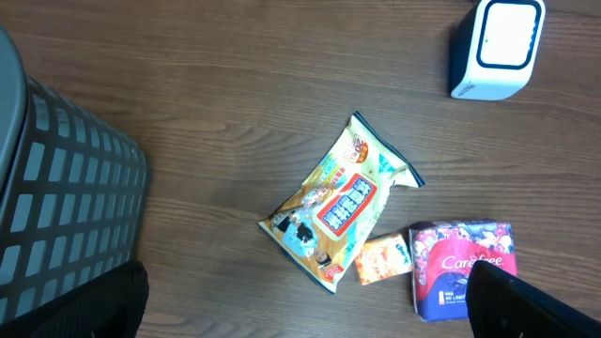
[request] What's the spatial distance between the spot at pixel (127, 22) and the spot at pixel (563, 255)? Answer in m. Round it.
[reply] Roughly 0.75 m.
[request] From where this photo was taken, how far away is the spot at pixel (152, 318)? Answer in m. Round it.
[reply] Roughly 0.43 m.
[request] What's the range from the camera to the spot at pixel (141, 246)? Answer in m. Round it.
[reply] Roughly 0.44 m.
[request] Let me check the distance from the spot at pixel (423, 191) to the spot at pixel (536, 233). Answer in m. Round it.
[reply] Roughly 0.18 m.
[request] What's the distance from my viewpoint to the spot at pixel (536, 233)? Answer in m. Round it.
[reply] Roughly 0.45 m.
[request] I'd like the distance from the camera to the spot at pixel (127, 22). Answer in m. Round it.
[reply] Roughly 0.47 m.
